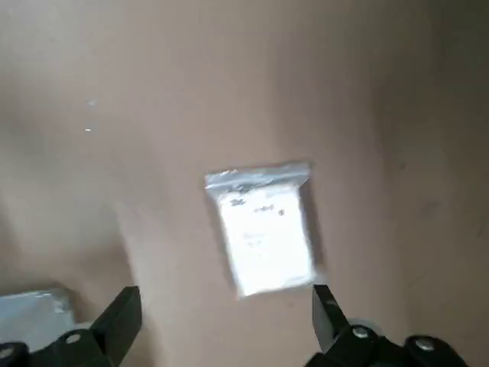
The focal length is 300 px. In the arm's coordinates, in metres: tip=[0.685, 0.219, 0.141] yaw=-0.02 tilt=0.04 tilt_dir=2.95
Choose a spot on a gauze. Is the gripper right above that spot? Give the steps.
Gauze: at (267, 226)
Spot straight below the gripper: (241, 228)
Error right in the image ≈ 0.023 m
Error up in the image ≈ 0.001 m
Image right, in the arm's axes = (cos(yaw), sin(yaw)) = (cos(-0.02), sin(-0.02)) = (1.000, -0.020)
Image up, in the arm's axes = (-sin(yaw), cos(yaw)) = (0.020, 1.000)
Move = error right × image right + error up × image up = 0.023 × (1.000, -0.020) + 0.001 × (0.020, 1.000) = (0.023, 0.001) m
Goal = tip + move = (0.685, 0.219) + (0.023, 0.001) = (0.708, 0.220) m
Length of the move = √(0.023² + 0.001²) = 0.023 m
Lined up (within 0.02 m)? 0.023 ≥ 0.02, so no
